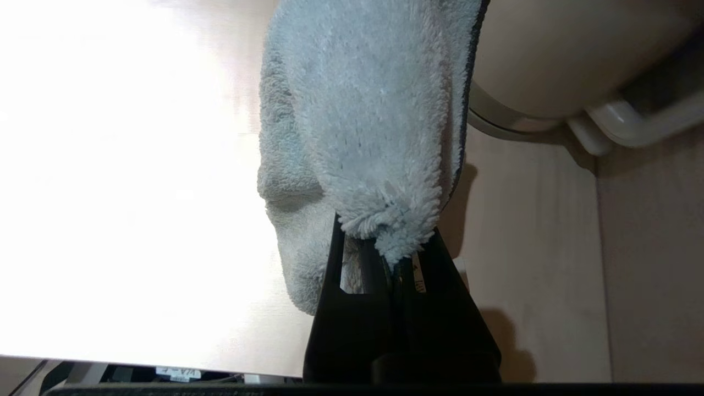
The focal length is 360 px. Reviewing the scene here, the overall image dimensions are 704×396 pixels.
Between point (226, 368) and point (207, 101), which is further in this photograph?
point (207, 101)

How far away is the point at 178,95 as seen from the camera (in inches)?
14.09

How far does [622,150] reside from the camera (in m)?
0.303

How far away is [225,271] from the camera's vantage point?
31.9 cm

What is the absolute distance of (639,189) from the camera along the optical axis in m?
0.284

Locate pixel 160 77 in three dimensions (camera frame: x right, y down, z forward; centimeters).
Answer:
(-19.4, -12.3, 35.8)

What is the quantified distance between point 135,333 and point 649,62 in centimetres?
43.9

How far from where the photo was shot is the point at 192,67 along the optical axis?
370 millimetres

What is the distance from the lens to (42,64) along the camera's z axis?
0.339 m

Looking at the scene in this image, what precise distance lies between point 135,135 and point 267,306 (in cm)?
20.5

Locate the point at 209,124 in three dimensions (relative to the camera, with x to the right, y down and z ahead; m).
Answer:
(-0.144, -0.075, 0.357)

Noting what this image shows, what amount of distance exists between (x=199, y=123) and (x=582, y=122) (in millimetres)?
360

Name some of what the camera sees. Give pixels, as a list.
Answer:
- cloth (363,121)

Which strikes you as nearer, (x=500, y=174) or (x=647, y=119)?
(x=647, y=119)

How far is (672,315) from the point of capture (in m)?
0.250

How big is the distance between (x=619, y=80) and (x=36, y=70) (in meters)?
0.507

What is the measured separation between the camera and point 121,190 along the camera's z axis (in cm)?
31.9
